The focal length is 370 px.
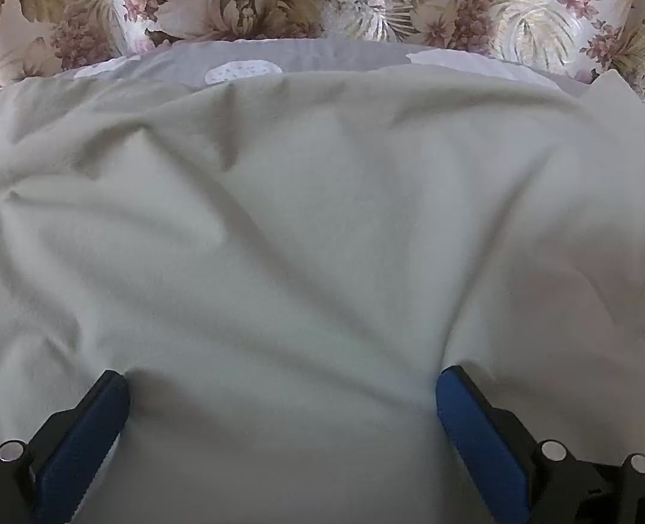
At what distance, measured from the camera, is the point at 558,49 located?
0.339 meters

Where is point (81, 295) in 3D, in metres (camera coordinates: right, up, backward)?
(-0.084, -0.011, -0.109)

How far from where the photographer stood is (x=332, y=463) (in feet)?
0.315

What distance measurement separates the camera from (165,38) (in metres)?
0.295

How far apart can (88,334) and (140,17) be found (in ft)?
1.066

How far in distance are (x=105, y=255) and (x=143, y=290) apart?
2.1 cm

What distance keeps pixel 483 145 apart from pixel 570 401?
0.101m

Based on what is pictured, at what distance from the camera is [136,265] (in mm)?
111

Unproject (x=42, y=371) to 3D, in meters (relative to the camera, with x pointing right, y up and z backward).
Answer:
(-0.096, -0.038, -0.097)

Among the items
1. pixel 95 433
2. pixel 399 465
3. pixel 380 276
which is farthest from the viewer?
pixel 380 276

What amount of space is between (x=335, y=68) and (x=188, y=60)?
0.128 metres

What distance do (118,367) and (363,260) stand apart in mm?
86

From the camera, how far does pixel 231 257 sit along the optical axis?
0.111 meters

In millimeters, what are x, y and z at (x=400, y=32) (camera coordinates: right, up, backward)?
(95, 258, -355)

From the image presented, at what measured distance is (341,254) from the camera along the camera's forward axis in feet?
0.388

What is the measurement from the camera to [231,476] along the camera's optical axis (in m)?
0.091

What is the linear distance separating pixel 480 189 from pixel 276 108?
0.080 meters

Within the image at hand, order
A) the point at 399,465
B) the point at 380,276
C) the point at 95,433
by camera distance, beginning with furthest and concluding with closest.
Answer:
the point at 380,276 > the point at 399,465 > the point at 95,433

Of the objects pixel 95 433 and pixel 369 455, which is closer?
pixel 95 433

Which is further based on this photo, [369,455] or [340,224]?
[340,224]

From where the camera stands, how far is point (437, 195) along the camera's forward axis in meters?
0.126

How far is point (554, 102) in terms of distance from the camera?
14.4 centimetres

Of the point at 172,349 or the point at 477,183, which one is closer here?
the point at 172,349
